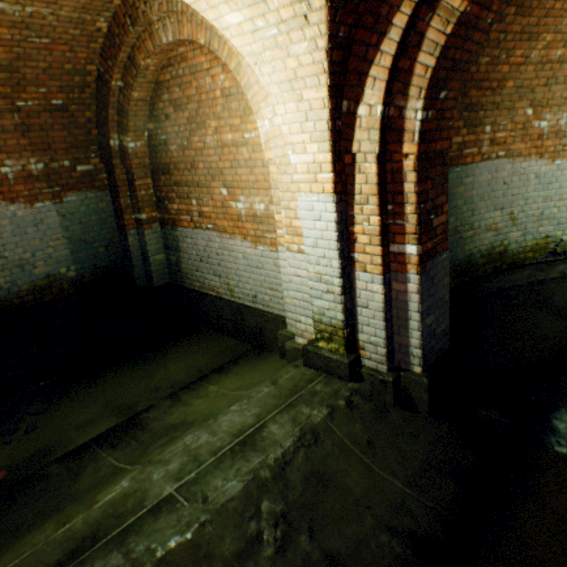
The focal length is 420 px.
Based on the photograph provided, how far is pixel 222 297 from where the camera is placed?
6.64 m

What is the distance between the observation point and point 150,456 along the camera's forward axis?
12.6ft

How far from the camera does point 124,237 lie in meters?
7.40

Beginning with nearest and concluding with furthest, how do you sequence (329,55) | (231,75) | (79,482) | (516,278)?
(329,55)
(79,482)
(231,75)
(516,278)

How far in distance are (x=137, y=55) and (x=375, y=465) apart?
584cm

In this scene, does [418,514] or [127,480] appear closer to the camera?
[418,514]

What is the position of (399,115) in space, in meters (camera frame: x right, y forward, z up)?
(0.97, 3.30, 1.41)

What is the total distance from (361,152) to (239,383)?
9.84 feet

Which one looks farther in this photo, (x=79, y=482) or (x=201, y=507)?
(x=79, y=482)

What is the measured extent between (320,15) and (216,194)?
3376mm

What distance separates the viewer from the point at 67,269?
7133mm

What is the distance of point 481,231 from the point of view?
5649 millimetres

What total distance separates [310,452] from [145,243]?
16.2 feet

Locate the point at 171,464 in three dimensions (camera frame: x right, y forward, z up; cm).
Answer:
(-86, 357, -140)

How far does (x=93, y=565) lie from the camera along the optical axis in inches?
113

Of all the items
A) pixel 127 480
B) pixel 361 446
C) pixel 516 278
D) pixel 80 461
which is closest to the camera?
pixel 127 480

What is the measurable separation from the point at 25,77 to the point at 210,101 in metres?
2.61

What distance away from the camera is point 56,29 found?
17.7 ft

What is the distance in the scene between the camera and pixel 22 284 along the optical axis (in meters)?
6.74

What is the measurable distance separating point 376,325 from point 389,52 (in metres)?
2.43

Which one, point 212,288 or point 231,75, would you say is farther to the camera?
point 212,288

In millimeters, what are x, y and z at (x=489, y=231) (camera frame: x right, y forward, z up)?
(2966, 5729, 749)

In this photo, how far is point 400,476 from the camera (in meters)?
3.51
